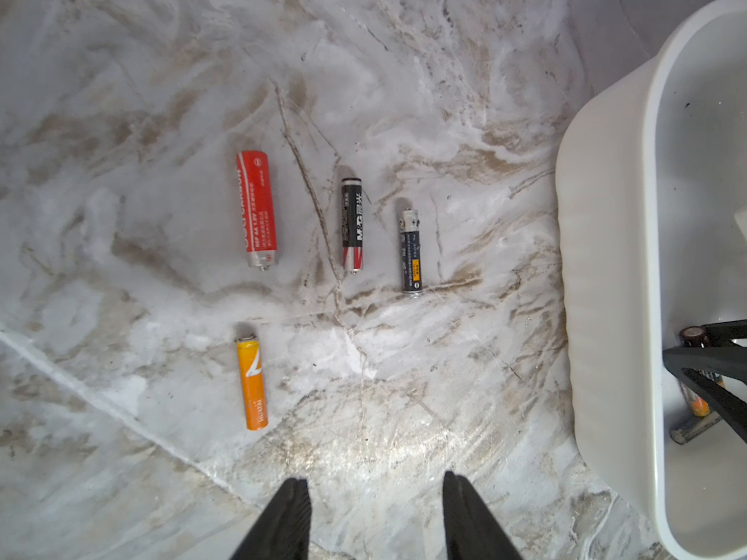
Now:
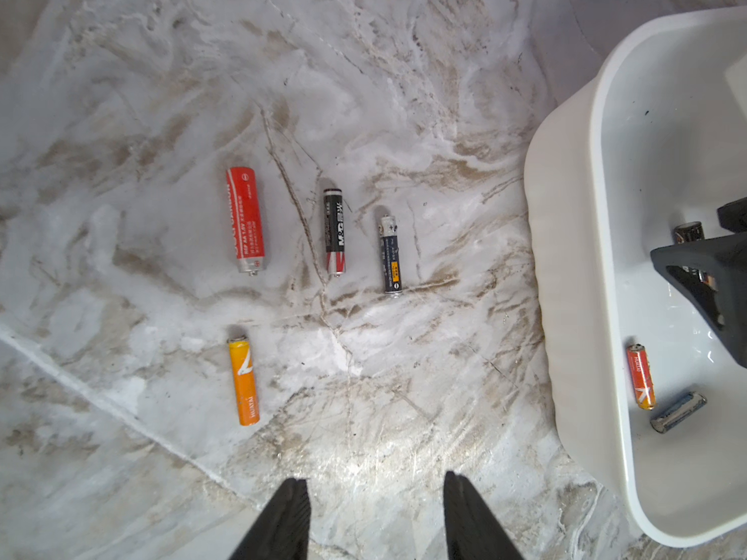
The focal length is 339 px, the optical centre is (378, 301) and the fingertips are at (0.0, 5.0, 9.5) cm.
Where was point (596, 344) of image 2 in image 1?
[631, 351]
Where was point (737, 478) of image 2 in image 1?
out of view
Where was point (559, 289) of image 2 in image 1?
[588, 293]
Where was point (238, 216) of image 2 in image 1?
[249, 205]
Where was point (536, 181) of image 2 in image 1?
[569, 176]
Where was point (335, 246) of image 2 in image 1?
[352, 240]
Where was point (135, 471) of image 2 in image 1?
[135, 475]
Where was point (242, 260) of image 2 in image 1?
[252, 254]
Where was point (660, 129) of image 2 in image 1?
[700, 122]
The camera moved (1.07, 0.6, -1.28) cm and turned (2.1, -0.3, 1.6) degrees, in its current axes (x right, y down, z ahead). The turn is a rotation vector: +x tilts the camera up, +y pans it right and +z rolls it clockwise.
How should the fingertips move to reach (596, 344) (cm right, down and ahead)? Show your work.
Same point in image 1: (631, 351)
Lens distortion: small
Without the rotation = (631, 351) rotated by (-2.1, 0.3, -1.6) degrees = (637, 357)
Disparity in x = 637 - 596 = 41 px
Pixels from centre = 637 - 378 = 259 px
Depth = (focal length * move right - pixels from centre * move ahead) / disparity = (339 * 1.07 - 259 * (-1.28)) / 41 = (362.73 - (-331.52)) / 41 = 694.25 / 41 = 16.9 cm
Right of the camera ≈ 10.9 cm
Down from the camera ≈ 2.0 cm
Offset = (right, down, depth) - fingertips = (10.9, 2.0, 16.9) - (0.0, 5.0, 9.5) = (10.9, -3.0, 7.4) cm
Between the fingers? no
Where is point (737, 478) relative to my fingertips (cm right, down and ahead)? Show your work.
Same point in image 1: out of view, so can't triangulate
Estimated depth ≈ 20.9 cm
Right of the camera ≈ 22.3 cm
Down from the camera ≈ 10.2 cm
Offset = (right, down, depth) - fingertips = (22.3, 10.2, 20.9) - (0.0, 5.0, 9.5) = (22.3, 5.2, 11.4) cm
Between the fingers? no
